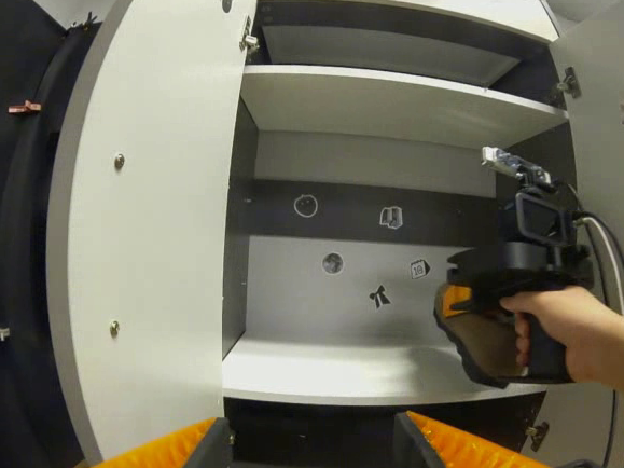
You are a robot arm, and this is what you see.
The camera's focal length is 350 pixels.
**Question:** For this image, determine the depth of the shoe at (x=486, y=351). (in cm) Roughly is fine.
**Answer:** Around 29 centimeters.

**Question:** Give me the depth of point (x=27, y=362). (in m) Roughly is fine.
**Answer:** Around 0.64 meters.

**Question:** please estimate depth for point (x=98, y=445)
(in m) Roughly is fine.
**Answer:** Around 0.12 meters.

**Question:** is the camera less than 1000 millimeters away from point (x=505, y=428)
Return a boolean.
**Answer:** True

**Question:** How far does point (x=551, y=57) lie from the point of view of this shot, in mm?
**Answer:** Around 389 millimeters.

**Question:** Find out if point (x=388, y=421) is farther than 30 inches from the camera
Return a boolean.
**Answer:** False

